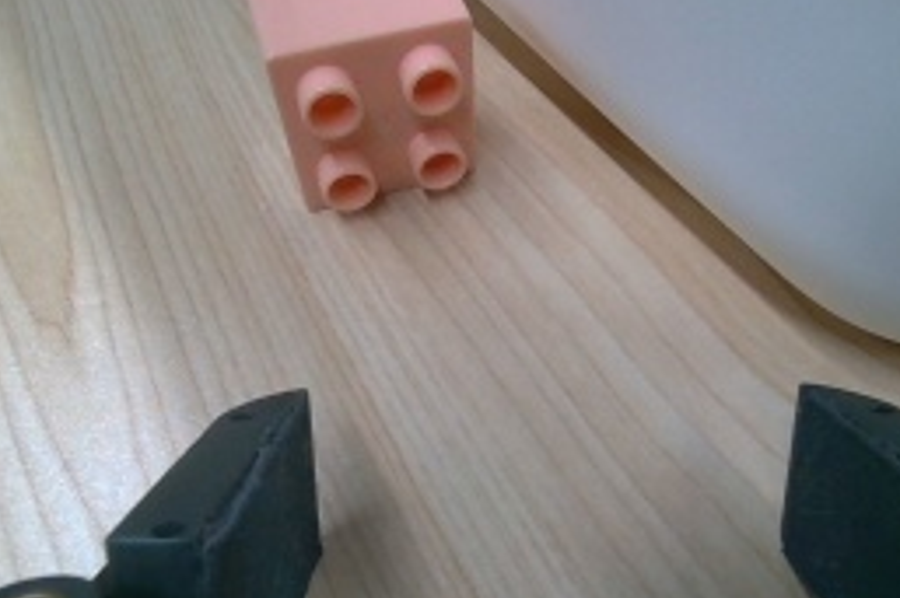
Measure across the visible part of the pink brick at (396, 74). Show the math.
Actual size ≈ 3.1 cm
Edge pixels: (276, 104), (471, 57)
Apparent size = √((471 - 276)² + (104 - 57)²) = 201 px
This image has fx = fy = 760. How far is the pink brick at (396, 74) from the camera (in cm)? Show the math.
Distance = focal length · actual size / apparent size = 760 · 3.1 / 201 = 11.7 cm
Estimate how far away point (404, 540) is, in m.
0.106
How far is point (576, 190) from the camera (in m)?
0.140
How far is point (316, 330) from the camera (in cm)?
12.4
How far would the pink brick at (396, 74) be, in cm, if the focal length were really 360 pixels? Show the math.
Distance = focal length · actual size / apparent size = 360 · 3.1 / 201 = 5.6 cm
